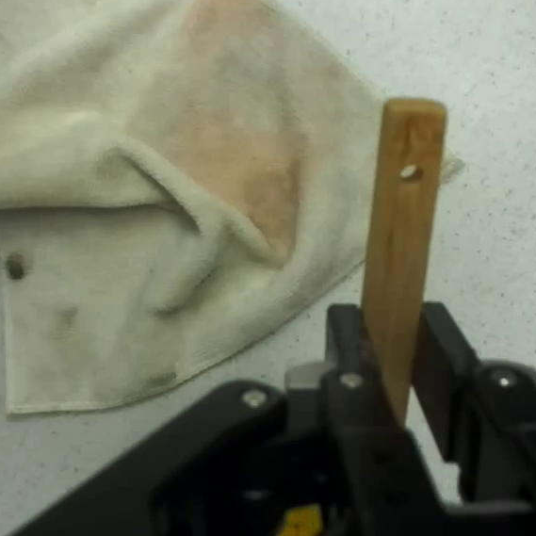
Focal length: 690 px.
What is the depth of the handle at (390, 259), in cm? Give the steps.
Real size ≈ 1.4 cm
Edge pixels: (366, 257), (427, 264)
Size in the image = √((427 - 366)² + (264 - 257)²) = 61 px
Depth = focal length · real size / size in the image = 690 · 1.4 / 61 = 15.8 cm
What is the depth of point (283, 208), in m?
0.362
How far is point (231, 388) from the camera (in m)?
0.123
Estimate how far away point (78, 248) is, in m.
0.379
